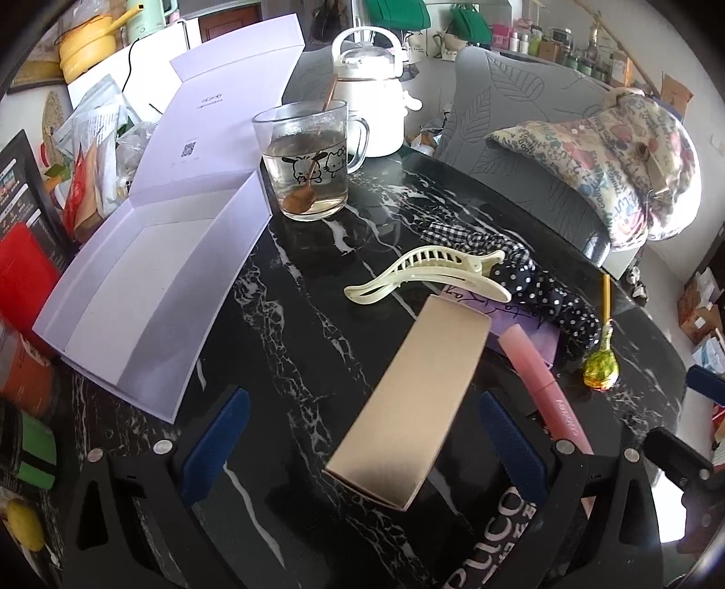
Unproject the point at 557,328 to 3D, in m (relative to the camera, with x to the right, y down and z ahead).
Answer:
(0.135, 0.015, 0.156)

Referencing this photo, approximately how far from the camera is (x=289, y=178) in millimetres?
217

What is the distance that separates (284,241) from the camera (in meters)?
0.248

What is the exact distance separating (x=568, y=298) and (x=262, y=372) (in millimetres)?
207

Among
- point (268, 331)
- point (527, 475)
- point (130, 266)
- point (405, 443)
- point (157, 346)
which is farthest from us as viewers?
point (130, 266)

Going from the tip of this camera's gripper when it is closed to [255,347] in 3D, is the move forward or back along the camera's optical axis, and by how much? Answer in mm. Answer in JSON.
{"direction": "forward", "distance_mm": 49}

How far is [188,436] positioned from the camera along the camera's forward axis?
70mm

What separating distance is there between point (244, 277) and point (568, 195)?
466mm

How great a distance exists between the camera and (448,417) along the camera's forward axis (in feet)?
0.347

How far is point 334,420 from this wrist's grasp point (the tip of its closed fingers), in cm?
3.8

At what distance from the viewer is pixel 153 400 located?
0.129m

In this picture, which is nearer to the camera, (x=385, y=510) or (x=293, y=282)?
(x=385, y=510)

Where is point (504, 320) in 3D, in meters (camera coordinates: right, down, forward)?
(0.092, 0.009, 0.163)

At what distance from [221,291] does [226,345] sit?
0.156 ft

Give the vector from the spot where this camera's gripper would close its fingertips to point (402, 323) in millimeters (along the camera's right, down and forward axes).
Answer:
(28, -23, 55)

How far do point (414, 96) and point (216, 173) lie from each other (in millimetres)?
2145

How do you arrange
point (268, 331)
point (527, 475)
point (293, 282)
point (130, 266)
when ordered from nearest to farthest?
point (527, 475)
point (268, 331)
point (293, 282)
point (130, 266)

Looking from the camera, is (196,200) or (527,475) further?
(196,200)

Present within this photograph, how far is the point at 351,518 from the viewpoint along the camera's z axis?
11.3 cm

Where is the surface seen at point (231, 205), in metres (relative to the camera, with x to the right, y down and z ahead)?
(-0.104, -0.082, 0.196)

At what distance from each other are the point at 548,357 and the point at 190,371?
24.0cm

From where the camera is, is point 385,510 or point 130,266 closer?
point 385,510

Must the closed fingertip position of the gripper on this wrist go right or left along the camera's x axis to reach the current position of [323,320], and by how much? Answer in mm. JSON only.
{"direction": "left", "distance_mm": 26}

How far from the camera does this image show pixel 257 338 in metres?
0.184

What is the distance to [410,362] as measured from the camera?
121 millimetres

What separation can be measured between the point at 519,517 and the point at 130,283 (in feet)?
1.246

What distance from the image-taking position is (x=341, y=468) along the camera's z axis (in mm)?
96
